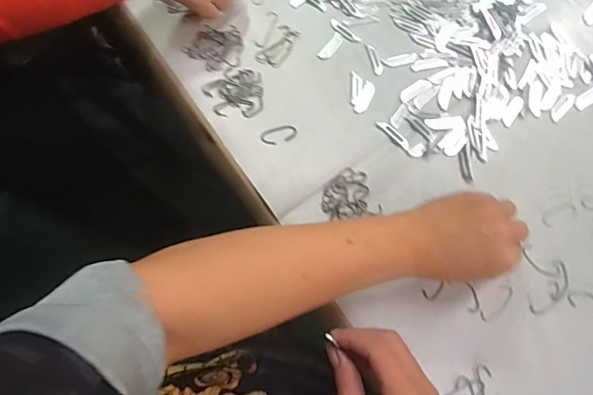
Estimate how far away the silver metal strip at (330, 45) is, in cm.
51.3
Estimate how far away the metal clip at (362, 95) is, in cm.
49.3
